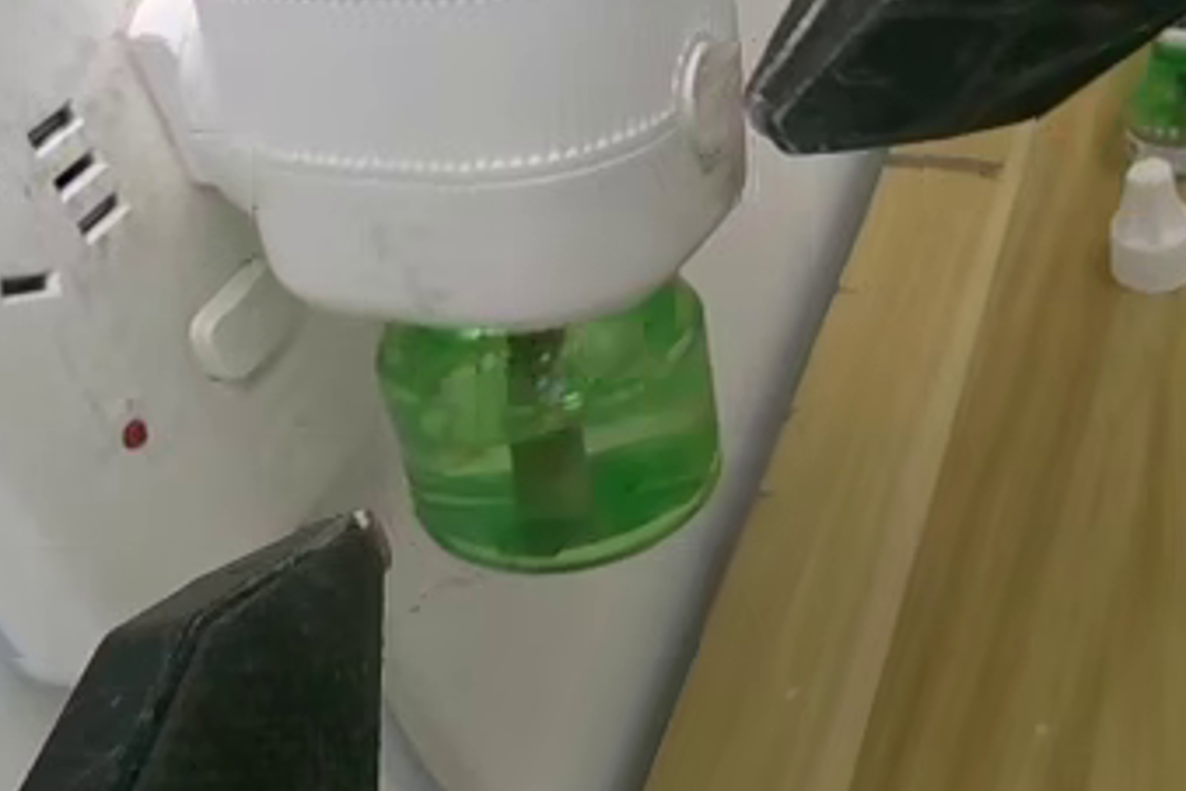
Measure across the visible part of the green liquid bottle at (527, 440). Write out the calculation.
Real span ≈ 3.8 cm
Edge pixels: (404, 459), (715, 412)
Apparent span = √((715 - 404)² + (459 - 412)²) = 315 px
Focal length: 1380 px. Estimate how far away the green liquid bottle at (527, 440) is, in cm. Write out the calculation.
Distance = focal length × real span / apparent span = 1380 × 3.8 / 315 = 16.6 cm
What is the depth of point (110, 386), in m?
0.15
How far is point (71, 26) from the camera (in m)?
0.14
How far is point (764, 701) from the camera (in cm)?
31.8
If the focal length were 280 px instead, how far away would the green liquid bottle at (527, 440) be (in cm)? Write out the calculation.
Distance = focal length × real span / apparent span = 280 × 3.8 / 315 = 3.4 cm
